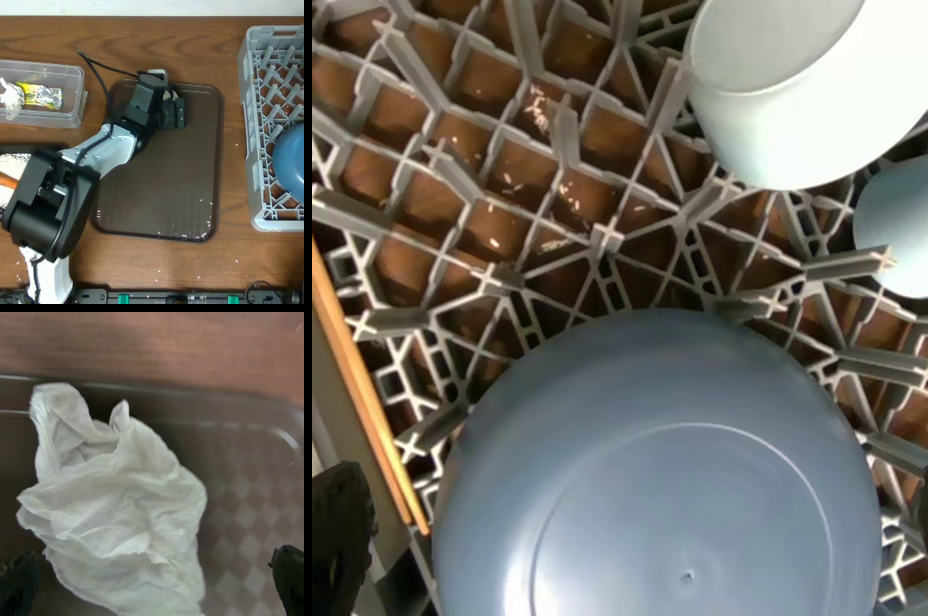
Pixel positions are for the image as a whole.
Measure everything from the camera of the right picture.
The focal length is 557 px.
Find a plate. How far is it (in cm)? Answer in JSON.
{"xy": [656, 480], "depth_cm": 20.5}
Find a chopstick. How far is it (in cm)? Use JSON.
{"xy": [323, 309], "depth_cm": 28.2}
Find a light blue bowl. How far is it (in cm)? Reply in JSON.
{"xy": [819, 86], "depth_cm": 21.7}
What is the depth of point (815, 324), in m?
0.319
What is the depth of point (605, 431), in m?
0.206
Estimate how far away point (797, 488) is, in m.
0.212
